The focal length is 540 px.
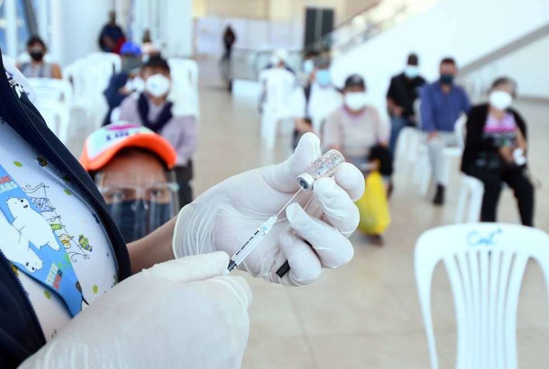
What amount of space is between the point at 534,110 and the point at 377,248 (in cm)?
868

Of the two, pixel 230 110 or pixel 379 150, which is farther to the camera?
pixel 230 110

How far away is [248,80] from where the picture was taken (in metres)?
13.2

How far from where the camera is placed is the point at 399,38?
7.19 meters

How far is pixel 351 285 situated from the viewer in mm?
2787

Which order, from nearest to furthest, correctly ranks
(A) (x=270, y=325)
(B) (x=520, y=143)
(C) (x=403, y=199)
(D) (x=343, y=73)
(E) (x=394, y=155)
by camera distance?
(A) (x=270, y=325) < (B) (x=520, y=143) < (C) (x=403, y=199) < (E) (x=394, y=155) < (D) (x=343, y=73)

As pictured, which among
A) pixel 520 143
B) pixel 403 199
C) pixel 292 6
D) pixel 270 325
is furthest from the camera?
pixel 292 6

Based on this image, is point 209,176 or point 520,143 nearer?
point 520,143

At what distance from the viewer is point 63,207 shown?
26.4 inches

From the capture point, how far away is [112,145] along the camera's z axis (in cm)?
166

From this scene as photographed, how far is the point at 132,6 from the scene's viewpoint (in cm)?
1254

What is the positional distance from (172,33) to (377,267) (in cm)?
1157

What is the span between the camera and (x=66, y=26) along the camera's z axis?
8.95 metres

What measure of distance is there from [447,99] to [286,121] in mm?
3272

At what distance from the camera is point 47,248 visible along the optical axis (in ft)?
2.01

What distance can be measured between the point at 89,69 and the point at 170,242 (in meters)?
5.69

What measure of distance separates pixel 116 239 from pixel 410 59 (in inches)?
190

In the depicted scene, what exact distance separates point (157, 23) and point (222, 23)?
3.25 metres

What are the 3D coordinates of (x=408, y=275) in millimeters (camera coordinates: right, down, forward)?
(733, 496, 2947)

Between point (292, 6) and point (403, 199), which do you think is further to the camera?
point (292, 6)

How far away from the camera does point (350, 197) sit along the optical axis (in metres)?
0.79

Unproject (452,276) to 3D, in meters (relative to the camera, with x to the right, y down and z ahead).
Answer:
(0.51, 0.27, 1.56)

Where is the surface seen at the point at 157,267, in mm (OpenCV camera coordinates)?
(-133, 94, 614)
